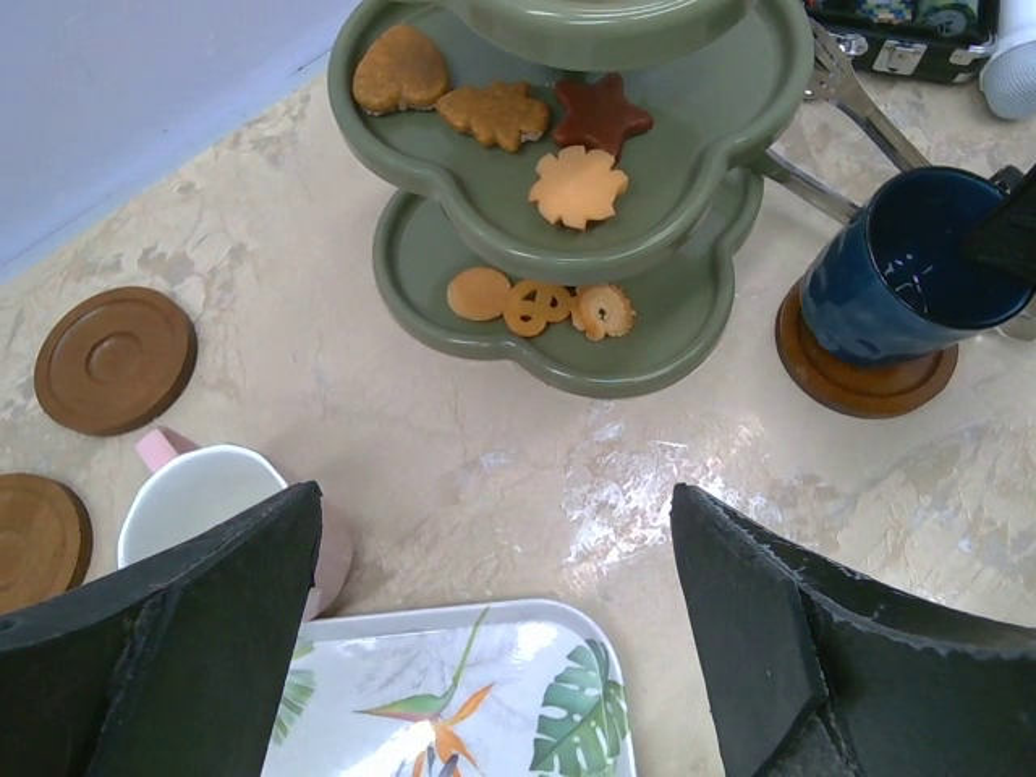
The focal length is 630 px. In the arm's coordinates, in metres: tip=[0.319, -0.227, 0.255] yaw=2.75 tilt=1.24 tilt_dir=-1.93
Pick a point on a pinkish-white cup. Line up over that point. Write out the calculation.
Pinkish-white cup: at (199, 486)
Spot straight below the gripper: (550, 594)
Error right in the image ≈ -0.163 m
Error up in the image ≈ 0.042 m
Image right, in the arm's axes = (cos(yaw), sin(yaw)) = (cos(2.75), sin(2.75)) = (-0.924, 0.382)
Image up, in the arm's axes = (-sin(yaw), cos(yaw)) = (-0.382, -0.924)
Move = error right · image right + error up · image up = -0.163 · (-0.924, 0.382) + 0.042 · (-0.382, -0.924) = (0.135, -0.101) m
New position = tip + move = (0.319, -0.227) + (0.135, -0.101) = (0.454, -0.328) m
Length of the move = √(0.135² + (-0.101)²) = 0.169 m
Lined up before moving (within 0.02 m)? 0.169 ≥ 0.02, so no
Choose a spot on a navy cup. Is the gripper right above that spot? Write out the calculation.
Navy cup: at (883, 322)
Spot straight below the gripper: (550, 594)
Error right in the image ≈ 0.179 m
Error up in the image ≈ 0.125 m
Image right, in the arm's axes = (cos(yaw), sin(yaw)) = (cos(2.75), sin(2.75)) = (-0.924, 0.382)
Image up, in the arm's axes = (-sin(yaw), cos(yaw)) = (-0.382, -0.924)
Move = error right · image right + error up · image up = 0.179 · (-0.924, 0.382) + 0.125 · (-0.382, -0.924) = (-0.213, -0.047) m
New position = tip + move = (0.319, -0.227) + (-0.213, -0.047) = (0.106, -0.274) m
Length of the move = √((-0.213)² + (-0.047)²) = 0.218 m
Lined up (within 0.02 m)? 0.218 ≥ 0.02, so no
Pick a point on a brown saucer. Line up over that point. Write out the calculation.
Brown saucer: at (117, 360)
Spot straight below the gripper: (550, 594)
Error right in the image ≈ -0.297 m
Error up in the image ≈ 0.156 m
Image right, in the arm's axes = (cos(yaw), sin(yaw)) = (cos(2.75), sin(2.75)) = (-0.924, 0.382)
Image up, in the arm's axes = (-sin(yaw), cos(yaw)) = (-0.382, -0.924)
Move = error right · image right + error up · image up = -0.297 · (-0.924, 0.382) + 0.156 · (-0.382, -0.924) = (0.215, -0.258) m
New position = tip + move = (0.319, -0.227) + (0.215, -0.258) = (0.534, -0.485) m
Length of the move = √(0.215² + (-0.258)²) = 0.336 m
Lined up before moving (within 0.02 m)? 0.336 ≥ 0.02, so no
